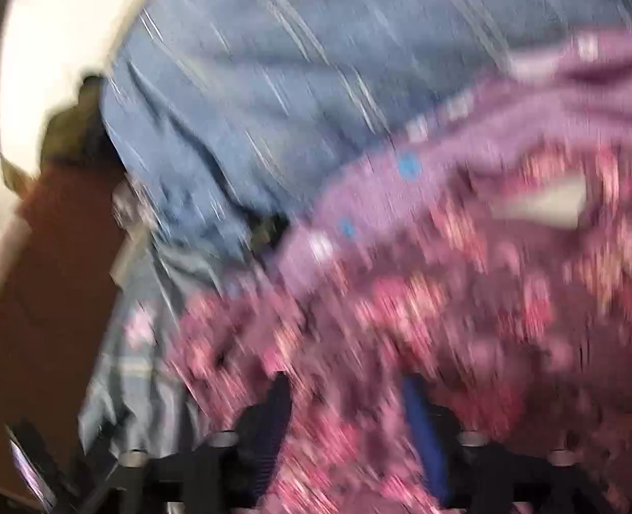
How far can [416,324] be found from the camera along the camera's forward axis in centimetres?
18.8

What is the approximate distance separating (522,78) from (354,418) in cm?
28.9

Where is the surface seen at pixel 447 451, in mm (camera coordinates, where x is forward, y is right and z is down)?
(65, 34, 50)

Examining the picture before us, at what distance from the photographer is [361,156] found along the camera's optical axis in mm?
324

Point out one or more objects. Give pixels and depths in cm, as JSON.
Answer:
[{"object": "purple flowered sheet", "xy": [568, 101], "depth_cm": 14.5}, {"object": "small garment", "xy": [491, 331], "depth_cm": 14.7}]

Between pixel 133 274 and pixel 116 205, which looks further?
pixel 116 205

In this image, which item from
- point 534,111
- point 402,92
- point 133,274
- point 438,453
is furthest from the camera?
point 133,274

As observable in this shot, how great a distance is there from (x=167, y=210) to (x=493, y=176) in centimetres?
49.7

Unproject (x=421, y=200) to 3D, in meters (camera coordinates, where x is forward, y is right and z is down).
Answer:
(0.247, 0.086, -0.048)

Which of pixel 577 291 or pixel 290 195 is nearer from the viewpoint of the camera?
pixel 577 291

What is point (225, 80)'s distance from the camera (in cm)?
33.7

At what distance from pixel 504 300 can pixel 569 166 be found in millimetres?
105

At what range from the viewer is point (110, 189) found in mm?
595

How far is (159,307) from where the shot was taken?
432 millimetres

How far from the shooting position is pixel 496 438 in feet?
0.38

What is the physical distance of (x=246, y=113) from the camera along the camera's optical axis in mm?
354

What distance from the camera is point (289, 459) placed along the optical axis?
20.6 centimetres

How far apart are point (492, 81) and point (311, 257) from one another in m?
0.25
